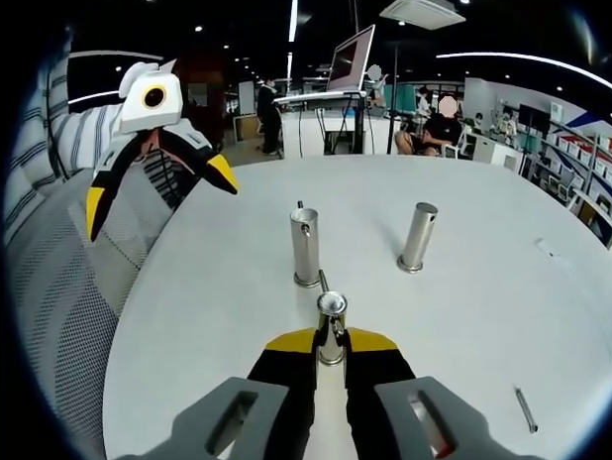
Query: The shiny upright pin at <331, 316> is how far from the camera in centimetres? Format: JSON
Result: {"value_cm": 8.8}
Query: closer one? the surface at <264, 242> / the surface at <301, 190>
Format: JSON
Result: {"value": "surface at <264, 242>"}
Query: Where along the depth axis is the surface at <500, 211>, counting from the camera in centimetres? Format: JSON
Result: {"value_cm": 26.8}
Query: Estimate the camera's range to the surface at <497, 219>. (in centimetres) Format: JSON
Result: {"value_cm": 24.5}
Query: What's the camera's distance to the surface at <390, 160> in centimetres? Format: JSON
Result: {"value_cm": 49.2}
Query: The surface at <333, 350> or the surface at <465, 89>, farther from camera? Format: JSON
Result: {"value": "surface at <465, 89>"}
